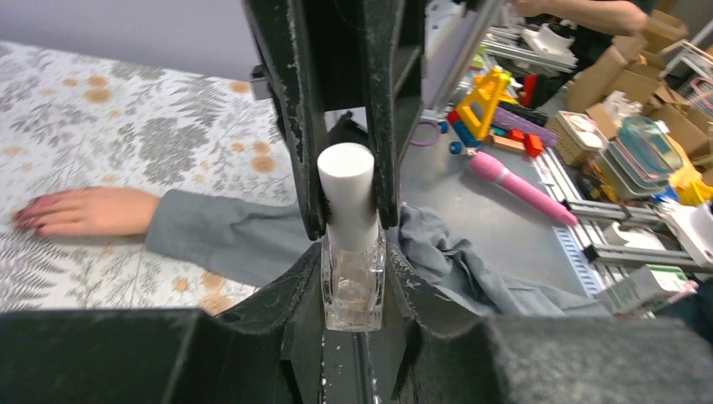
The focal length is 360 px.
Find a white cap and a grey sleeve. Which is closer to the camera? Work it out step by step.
White cap: pixel (345, 160), depth ≈ 9.8 cm
Grey sleeve: pixel (241, 237), depth ≈ 47.1 cm
Compare the depths: 9.8 < 47.1
Closer to the camera: white cap
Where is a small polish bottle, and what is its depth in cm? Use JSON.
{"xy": [355, 240], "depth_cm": 11.0}
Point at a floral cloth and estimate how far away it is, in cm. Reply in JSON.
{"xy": [117, 124], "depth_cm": 57.4}
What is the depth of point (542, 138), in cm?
85.4
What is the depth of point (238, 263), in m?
0.47
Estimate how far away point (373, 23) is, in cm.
10.2
